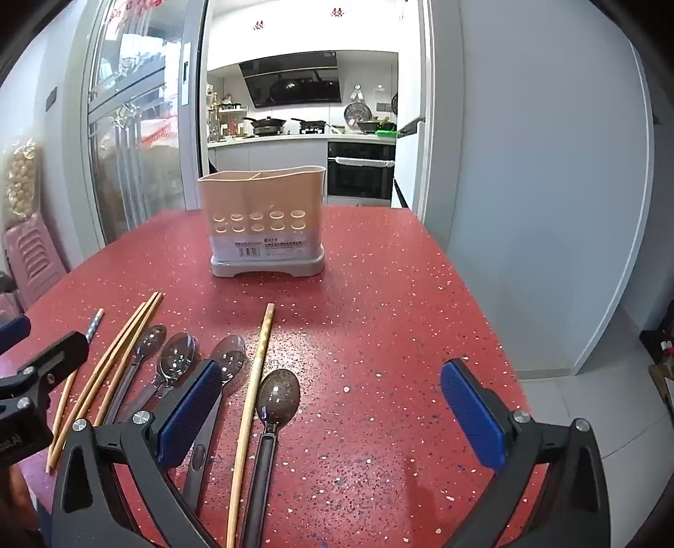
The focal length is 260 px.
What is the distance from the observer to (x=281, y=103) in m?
2.060

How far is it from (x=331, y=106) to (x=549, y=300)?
93.63 inches

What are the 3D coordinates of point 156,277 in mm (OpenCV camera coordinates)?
(-266, -16, 333)

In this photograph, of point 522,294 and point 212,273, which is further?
point 522,294

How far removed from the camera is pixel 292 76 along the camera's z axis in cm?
187.4

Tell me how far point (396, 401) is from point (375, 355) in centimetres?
5.1

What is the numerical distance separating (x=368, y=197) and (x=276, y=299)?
1.895 metres

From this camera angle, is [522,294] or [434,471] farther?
[522,294]

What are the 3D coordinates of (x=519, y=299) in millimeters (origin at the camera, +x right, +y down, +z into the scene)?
(546, 36, 605)

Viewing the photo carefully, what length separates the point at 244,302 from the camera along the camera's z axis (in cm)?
28.4

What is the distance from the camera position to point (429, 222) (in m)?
0.559

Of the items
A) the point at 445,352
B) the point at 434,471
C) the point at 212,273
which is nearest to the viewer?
the point at 434,471

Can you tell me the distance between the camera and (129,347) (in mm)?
203

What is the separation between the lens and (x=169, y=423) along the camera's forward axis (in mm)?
61

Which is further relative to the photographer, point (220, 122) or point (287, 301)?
point (220, 122)

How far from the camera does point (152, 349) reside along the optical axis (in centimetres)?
20.8

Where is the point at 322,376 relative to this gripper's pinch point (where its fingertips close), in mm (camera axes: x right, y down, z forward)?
(-7, 35, 71)

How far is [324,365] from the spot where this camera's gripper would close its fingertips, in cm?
8.7

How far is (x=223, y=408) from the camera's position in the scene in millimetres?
167

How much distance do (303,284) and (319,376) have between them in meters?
0.143

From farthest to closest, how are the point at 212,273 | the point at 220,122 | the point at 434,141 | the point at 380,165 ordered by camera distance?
the point at 220,122
the point at 380,165
the point at 434,141
the point at 212,273

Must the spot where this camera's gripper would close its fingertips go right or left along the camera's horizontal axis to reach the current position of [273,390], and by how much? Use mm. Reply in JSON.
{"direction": "left", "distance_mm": 44}

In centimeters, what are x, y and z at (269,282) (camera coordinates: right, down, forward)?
(-7.8, -0.6, 32.3)

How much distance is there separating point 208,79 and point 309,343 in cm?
292.0

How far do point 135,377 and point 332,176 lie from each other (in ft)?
6.685

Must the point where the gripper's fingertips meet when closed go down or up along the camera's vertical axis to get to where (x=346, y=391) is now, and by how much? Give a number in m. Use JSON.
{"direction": "down", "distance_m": 0.043}

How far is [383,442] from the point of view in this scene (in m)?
0.150
